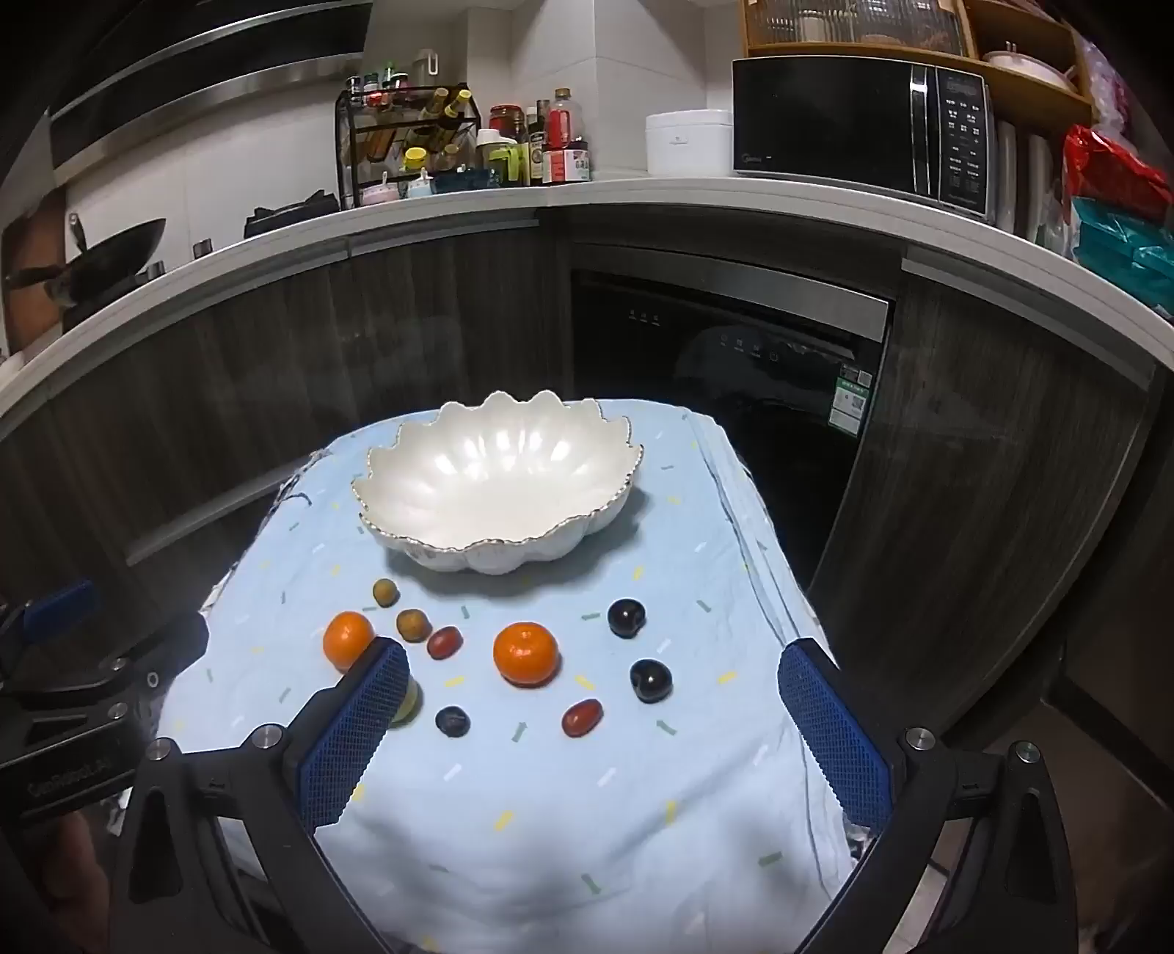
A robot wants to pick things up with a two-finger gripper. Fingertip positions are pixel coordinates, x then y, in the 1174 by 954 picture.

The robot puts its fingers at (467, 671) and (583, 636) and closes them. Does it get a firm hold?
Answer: Yes

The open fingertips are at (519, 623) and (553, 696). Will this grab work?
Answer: Yes

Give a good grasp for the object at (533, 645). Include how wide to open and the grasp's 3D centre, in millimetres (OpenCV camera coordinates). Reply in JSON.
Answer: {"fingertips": [[482, 671], [574, 650]], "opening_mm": 67, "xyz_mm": [-43, 109, 304]}

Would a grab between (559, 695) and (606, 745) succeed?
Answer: Yes

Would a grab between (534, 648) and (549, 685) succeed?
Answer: No

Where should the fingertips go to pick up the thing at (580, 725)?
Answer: [[563, 700], [602, 739]]

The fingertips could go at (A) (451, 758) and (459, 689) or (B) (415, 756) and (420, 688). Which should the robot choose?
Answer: A

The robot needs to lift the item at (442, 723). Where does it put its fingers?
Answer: [[447, 748], [457, 698]]

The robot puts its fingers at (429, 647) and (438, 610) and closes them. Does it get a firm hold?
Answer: No

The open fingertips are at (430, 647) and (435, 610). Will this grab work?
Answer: No

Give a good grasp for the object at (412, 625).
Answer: [[398, 654], [429, 604]]

